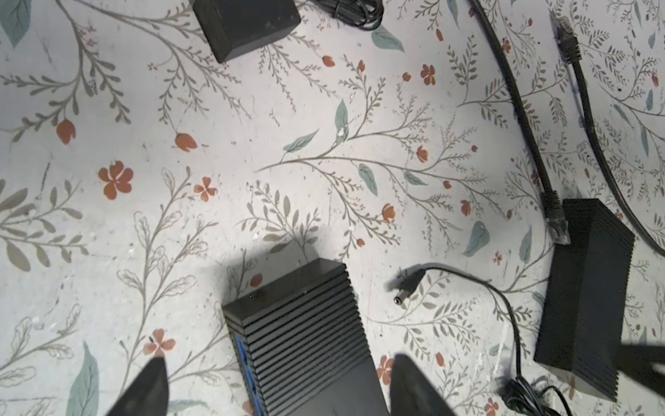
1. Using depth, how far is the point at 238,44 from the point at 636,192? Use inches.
Estimated: 18.7 inches.
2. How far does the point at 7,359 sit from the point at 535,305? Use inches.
Approximately 14.4 inches.
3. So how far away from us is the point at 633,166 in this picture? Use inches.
18.6 inches, roughly.
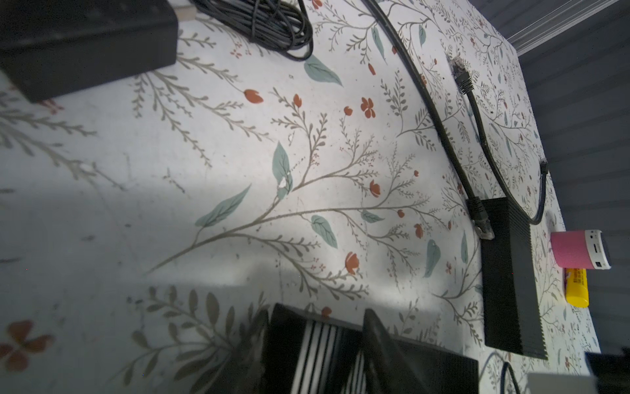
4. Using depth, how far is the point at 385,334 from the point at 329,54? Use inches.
Estimated: 6.4 inches.
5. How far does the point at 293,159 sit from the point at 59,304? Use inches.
Approximately 4.0 inches.
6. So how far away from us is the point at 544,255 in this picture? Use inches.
14.5 inches, roughly.
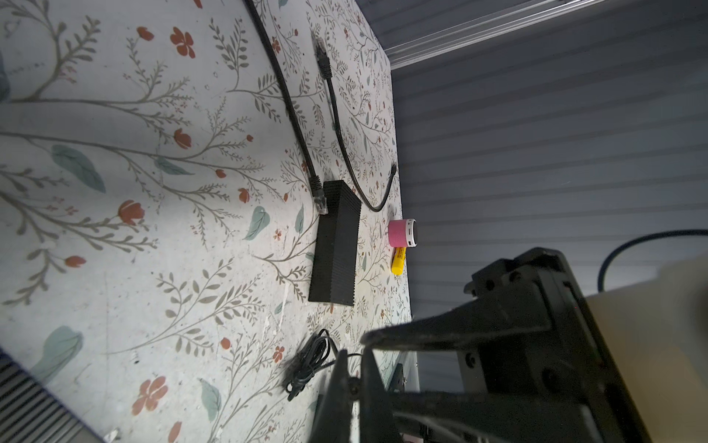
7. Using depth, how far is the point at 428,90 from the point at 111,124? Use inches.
Estimated: 28.7 inches.
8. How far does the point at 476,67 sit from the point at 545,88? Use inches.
Approximately 6.6 inches.
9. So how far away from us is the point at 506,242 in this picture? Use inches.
26.1 inches, roughly.
